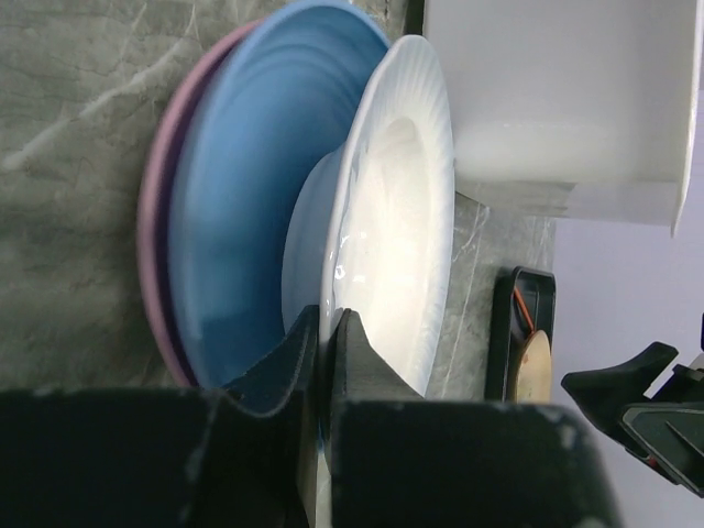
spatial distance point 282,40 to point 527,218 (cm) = 51.4
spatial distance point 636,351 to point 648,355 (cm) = 39.9
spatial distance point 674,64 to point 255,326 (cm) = 21.6
